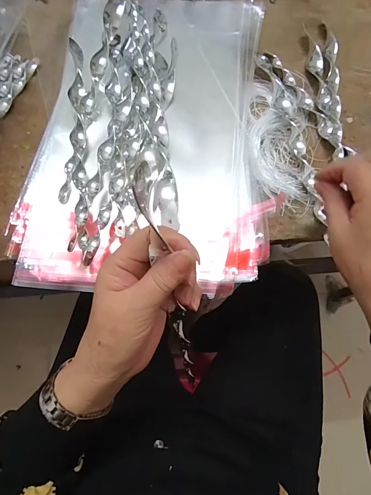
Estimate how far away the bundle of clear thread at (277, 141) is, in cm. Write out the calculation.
Endpoints: (257, 80), (288, 202)
Actual size ≈ 15.7 cm
Size in the image = sqrt((288 - 257)^2 + (202 - 80)^2) = 126 px
Focal length ≈ 300 px
Depth = focal length * actual size / size in the image = 300 * 15.7 / 126 = 37.4 cm
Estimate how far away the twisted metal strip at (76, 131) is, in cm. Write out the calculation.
Endpoints: (76, 42), (66, 203)
Actual size ≈ 19.1 cm
Size in the image = sqrt((76 - 66)^2 + (203 - 42)^2) = 161 px
Depth = focal length * actual size / size in the image = 300 * 19.1 / 161 = 35.6 cm
